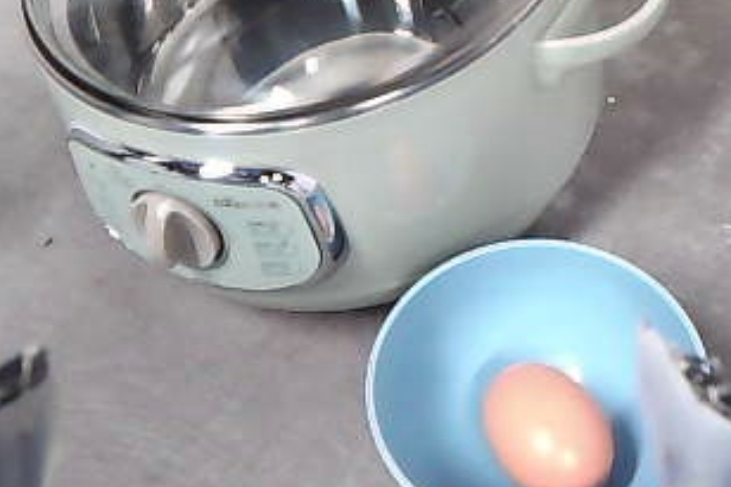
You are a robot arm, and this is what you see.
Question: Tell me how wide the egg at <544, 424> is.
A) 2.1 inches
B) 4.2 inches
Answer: A)

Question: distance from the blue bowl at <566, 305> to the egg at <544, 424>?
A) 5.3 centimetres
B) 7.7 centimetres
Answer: A)

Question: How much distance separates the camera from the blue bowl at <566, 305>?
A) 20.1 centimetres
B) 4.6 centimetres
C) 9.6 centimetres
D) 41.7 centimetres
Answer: D)

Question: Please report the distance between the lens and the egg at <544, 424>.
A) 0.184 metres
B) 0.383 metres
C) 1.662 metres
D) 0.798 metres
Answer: B)

